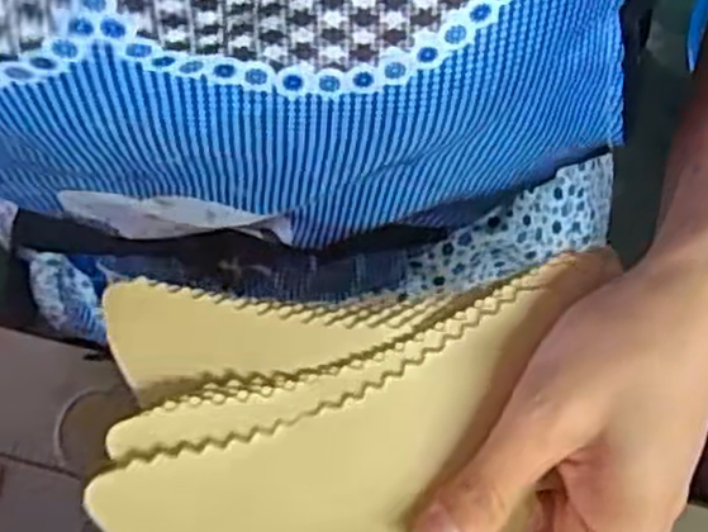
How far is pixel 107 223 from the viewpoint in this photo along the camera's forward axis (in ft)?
1.226

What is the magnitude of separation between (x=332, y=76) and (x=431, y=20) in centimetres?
3.1

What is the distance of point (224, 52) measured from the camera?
23.1 cm

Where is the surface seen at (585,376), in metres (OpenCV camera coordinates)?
(0.070, 0.033, 0.269)

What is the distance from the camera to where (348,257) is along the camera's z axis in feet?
1.367

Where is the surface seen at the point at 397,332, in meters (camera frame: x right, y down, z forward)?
(0.015, 0.021, 0.303)

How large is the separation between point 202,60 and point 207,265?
20.0cm

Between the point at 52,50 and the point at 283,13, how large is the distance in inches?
2.07

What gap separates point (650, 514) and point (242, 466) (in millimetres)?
126

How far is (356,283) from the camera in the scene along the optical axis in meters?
0.425

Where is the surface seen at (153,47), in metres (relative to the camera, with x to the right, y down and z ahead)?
(-0.047, -0.053, 0.220)

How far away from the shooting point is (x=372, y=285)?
1.398 feet

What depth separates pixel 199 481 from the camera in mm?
301

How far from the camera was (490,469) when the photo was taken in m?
0.282

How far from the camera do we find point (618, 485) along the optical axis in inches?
10.47

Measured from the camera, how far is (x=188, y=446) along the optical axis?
303mm
